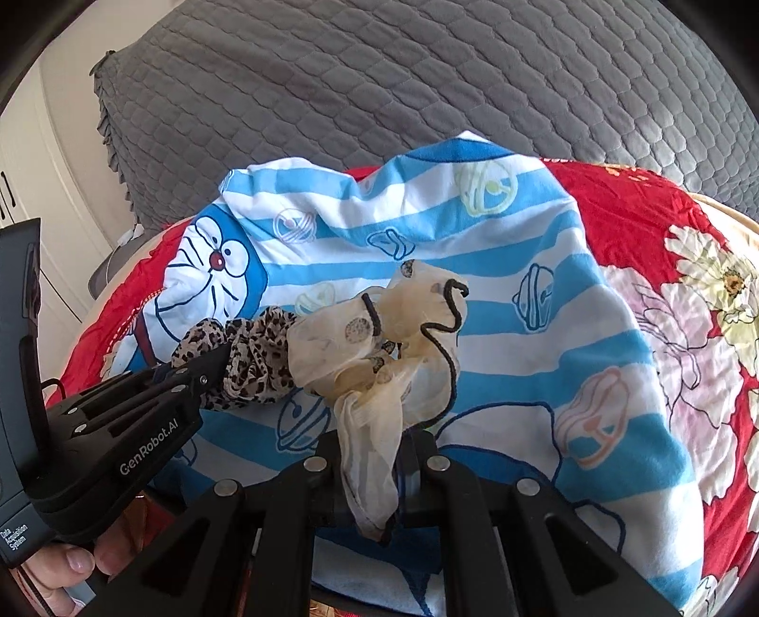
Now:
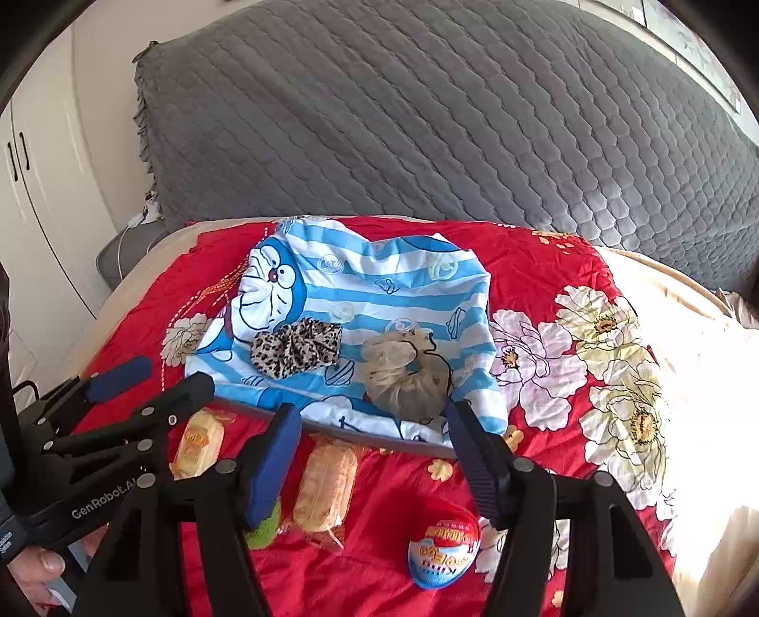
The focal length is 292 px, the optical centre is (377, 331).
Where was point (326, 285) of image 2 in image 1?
[294, 262]
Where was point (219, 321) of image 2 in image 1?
[130, 339]
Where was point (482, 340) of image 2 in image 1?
[615, 326]
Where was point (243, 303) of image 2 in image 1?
[160, 306]
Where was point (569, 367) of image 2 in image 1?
[721, 360]
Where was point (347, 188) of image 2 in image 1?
[334, 143]
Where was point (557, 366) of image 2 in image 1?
[707, 362]
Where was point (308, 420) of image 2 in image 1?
hidden
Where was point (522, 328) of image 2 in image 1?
[641, 295]
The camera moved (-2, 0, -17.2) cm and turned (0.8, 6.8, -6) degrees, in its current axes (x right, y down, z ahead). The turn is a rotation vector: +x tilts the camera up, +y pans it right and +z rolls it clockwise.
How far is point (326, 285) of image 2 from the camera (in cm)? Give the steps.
Match in image 1: (294, 262)
Lens distortion: small
Without the rotation = (294, 262) rotated by (-0.8, -6.8, 6) degrees = (263, 253)
Parallax in x = 263 - 326 = -63 px
Pixels from centre = 263 - 377 = -114 px
Depth = (focal length * move right - pixels from centre * move ahead) / parallax = (292 * (-2) - (-114) * (-17.2)) / (-63) = (-584 - 1960.8) / (-63) = -2544.8 / (-63) = 40.4 cm
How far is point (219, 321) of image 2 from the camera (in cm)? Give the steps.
Match in image 1: (130, 339)
Lens distortion: too large to triangulate
Depth by eye: about 31.3 cm
